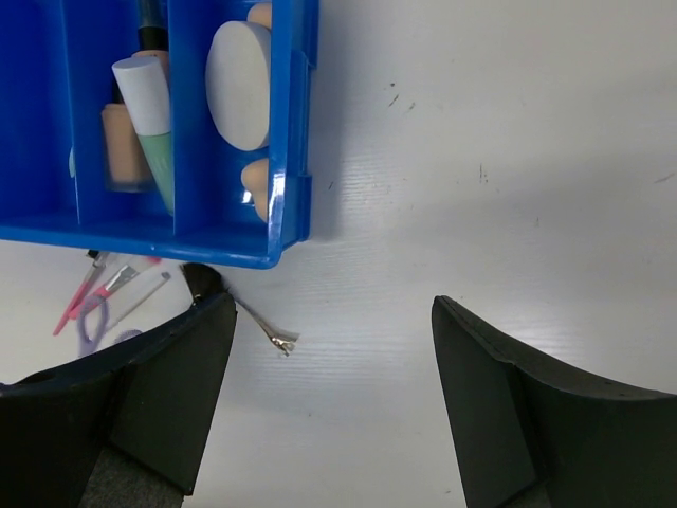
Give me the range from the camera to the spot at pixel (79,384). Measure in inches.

2.7 in

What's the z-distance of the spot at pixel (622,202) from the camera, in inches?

11.6 in

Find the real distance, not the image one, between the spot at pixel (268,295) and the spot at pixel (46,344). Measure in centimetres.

26.1 cm

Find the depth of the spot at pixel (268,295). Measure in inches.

14.4 in

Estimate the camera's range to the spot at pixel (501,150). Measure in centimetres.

30.4 cm

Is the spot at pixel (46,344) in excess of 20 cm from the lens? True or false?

true

